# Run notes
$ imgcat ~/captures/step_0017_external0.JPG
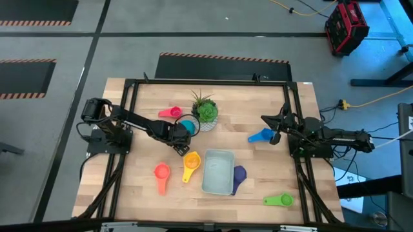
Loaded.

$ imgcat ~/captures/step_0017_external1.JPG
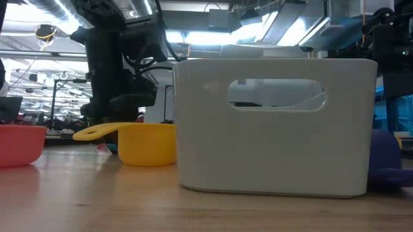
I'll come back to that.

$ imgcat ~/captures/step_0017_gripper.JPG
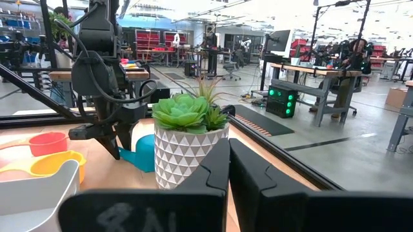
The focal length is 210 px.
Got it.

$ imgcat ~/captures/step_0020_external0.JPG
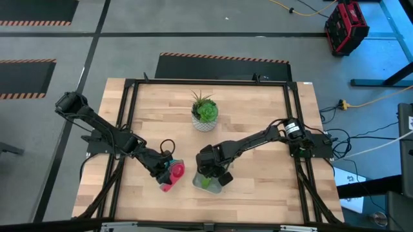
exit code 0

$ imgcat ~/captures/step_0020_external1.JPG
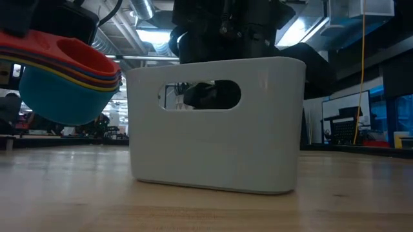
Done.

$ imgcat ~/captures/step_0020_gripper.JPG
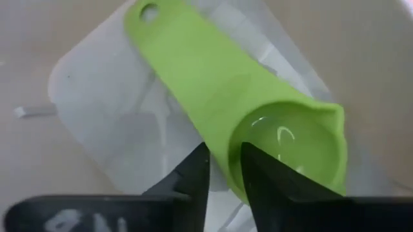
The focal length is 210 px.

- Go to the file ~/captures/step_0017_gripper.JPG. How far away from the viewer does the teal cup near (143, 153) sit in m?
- 0.43 meters
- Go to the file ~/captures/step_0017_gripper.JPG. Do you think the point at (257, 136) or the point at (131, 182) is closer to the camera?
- The point at (131, 182)
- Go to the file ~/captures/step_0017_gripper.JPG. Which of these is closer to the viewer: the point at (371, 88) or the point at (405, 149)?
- The point at (405, 149)
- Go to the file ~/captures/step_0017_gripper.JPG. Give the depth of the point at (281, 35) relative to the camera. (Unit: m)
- 3.93 meters
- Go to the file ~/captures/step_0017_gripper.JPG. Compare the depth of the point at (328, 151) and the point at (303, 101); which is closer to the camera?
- The point at (328, 151)
